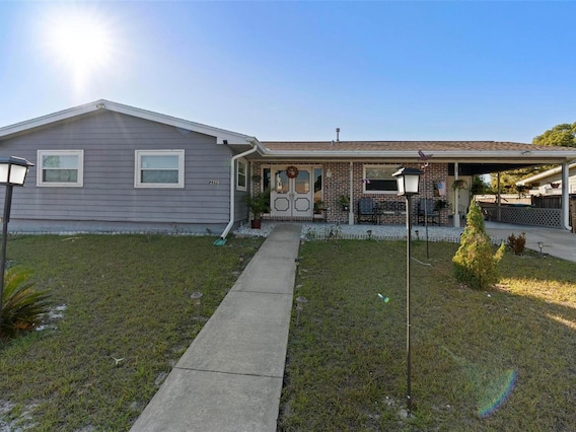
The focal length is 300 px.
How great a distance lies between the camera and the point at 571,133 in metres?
26.0

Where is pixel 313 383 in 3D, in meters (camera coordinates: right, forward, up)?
(0.19, 2.18, -1.22)

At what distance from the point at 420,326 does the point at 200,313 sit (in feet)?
7.79

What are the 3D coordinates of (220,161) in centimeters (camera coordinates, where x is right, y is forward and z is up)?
(-189, 831, 152)

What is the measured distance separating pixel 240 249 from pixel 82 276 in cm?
295

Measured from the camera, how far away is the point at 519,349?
2.68 m

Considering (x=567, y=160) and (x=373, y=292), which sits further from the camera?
(x=567, y=160)

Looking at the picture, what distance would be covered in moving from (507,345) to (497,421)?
1147mm

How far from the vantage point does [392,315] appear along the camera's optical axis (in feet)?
11.0

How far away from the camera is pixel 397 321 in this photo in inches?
126

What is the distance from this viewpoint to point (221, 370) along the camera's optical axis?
2.32m

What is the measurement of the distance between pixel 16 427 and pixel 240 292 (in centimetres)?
250

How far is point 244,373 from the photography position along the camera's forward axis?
2285 mm

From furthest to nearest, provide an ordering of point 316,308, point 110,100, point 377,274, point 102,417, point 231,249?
point 110,100 → point 231,249 → point 377,274 → point 316,308 → point 102,417

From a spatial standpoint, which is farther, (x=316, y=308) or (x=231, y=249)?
(x=231, y=249)

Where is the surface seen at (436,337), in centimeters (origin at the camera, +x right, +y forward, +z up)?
(142, 288, -116)

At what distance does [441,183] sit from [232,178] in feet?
24.4

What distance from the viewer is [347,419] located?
1852mm

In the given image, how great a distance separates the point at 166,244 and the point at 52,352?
15.1ft

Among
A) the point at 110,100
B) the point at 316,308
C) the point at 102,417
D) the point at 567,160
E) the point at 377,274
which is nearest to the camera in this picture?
the point at 102,417

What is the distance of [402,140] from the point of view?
13732 mm

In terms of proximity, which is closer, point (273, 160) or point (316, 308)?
point (316, 308)

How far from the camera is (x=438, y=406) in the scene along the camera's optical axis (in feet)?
6.54
